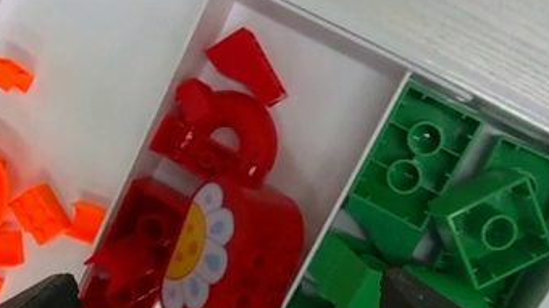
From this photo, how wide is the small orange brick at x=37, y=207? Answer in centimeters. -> 1.9 centimeters.
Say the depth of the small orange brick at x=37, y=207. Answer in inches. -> 11.2 inches.
